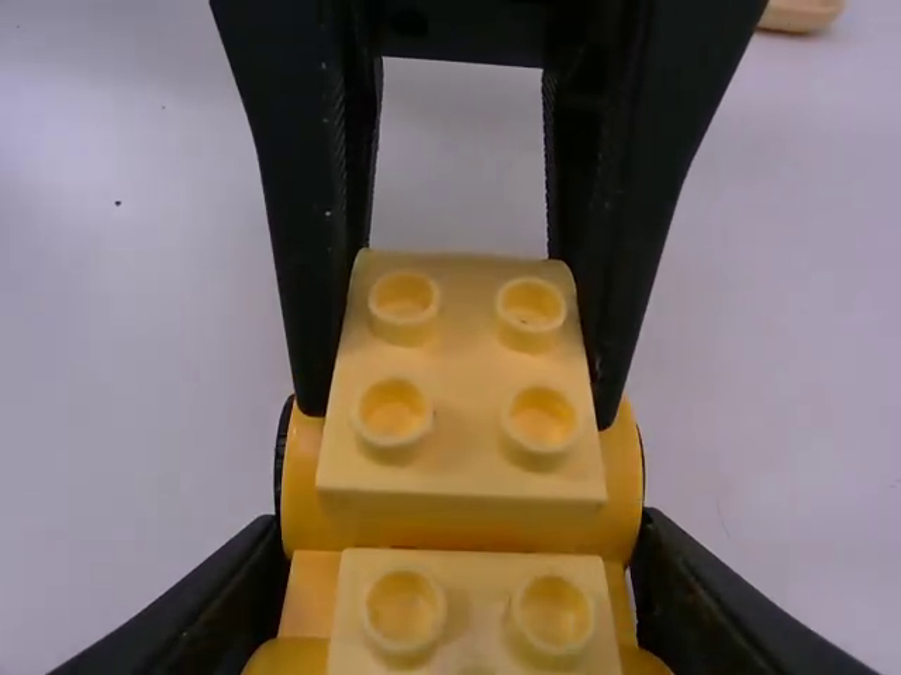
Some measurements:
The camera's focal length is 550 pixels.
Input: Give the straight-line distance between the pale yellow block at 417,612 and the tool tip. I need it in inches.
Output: Roughly 1.4 inches
